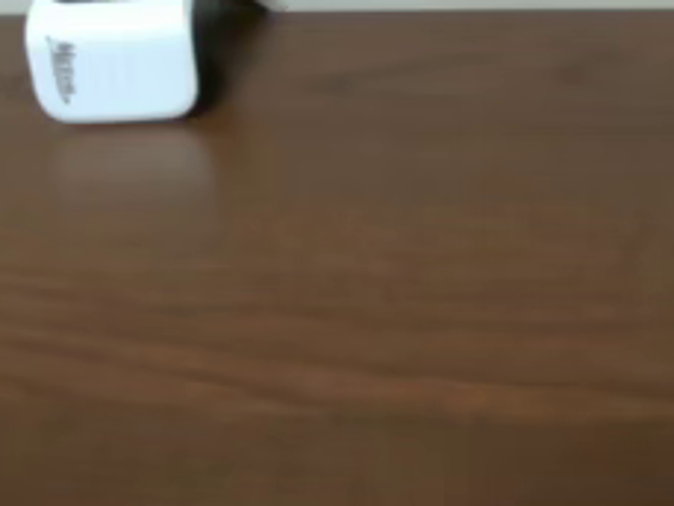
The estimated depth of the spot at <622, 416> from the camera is 31.8 centimeters.
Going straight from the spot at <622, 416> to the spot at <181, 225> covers 21.1 centimeters.
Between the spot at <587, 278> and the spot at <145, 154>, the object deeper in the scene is the spot at <145, 154>.
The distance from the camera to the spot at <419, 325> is 36.5 centimeters.
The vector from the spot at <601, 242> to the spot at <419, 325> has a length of 8.9 centimeters.
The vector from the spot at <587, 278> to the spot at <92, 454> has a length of 19.2 centimeters.
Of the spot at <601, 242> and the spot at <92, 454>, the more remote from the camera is the spot at <601, 242>.
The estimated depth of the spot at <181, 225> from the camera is 43.3 centimeters.
